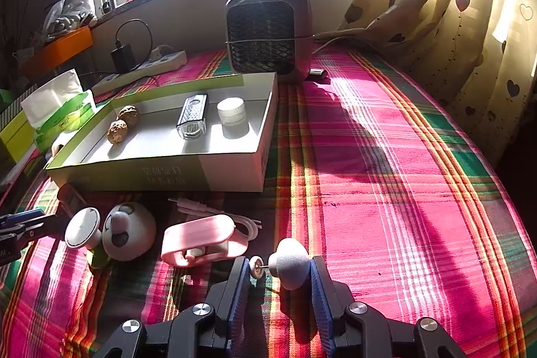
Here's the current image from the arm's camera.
Prompt: Which sits further from the lens, the grey heater @ (269, 33) or the white round case @ (129, 230)?
Response: The grey heater

Prompt: The pink holder @ (200, 240): how wide? Give it in inches. Don't use digits.
Response: One inch

Prompt: how far away is the pink holder @ (200, 240) from the camera in this shot
Give it in inches. Don't use digits.
Response: Five inches

Prompt: how far apart the white round case @ (129, 230) and the pink holder @ (200, 240)
Give it in inches. Don't use digits.
Response: Two inches

